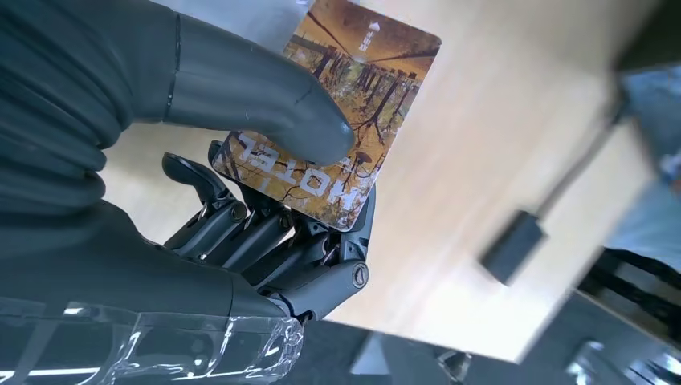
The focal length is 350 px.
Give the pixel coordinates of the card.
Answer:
(373,98)

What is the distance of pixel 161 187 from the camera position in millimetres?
194

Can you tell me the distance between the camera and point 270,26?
18.4cm

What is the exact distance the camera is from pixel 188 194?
200 mm

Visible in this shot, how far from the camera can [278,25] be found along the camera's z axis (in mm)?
185

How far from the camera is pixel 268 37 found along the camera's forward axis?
0.611ft
